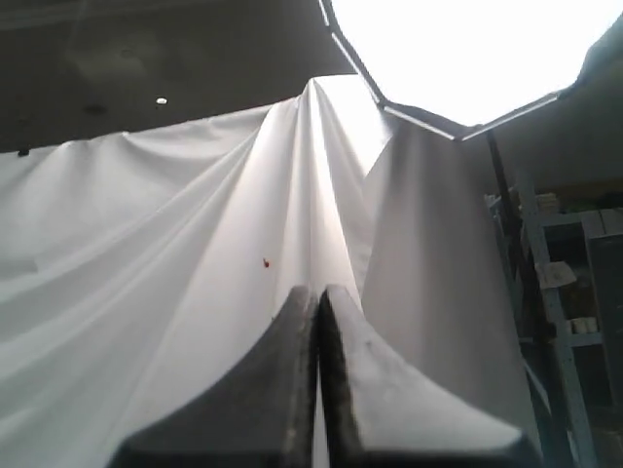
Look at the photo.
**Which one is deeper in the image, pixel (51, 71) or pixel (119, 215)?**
Pixel (51, 71).

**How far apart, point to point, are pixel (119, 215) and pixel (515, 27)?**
33.3in.

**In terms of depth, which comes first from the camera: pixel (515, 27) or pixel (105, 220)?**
Pixel (515, 27).

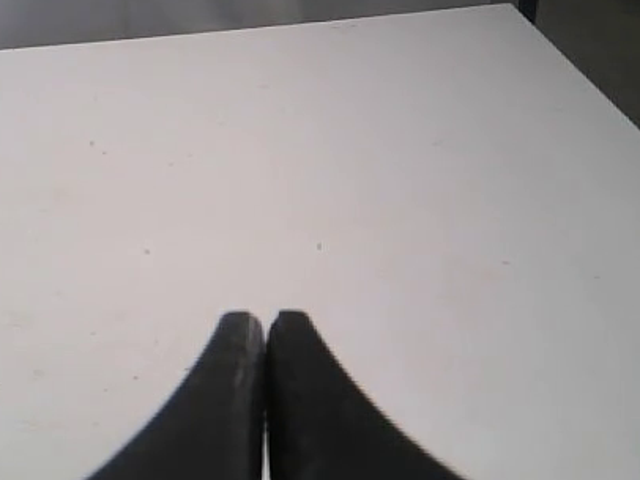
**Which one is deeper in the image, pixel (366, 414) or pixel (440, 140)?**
Pixel (440, 140).

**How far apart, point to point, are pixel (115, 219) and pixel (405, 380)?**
7.8in.

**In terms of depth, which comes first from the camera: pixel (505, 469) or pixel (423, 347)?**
Pixel (505, 469).

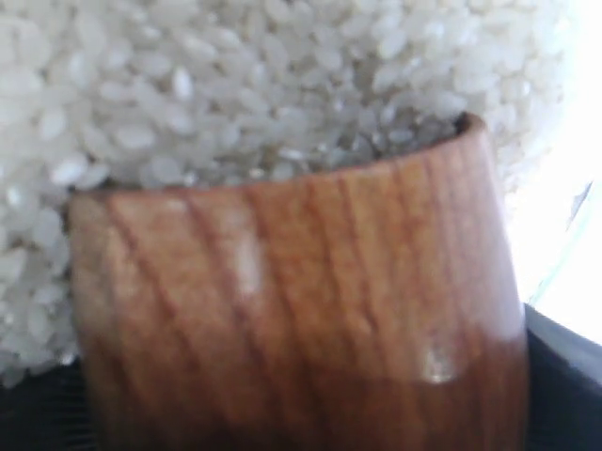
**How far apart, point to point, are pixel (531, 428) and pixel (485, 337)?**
1.0in.

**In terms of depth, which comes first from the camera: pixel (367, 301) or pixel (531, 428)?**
Pixel (367, 301).

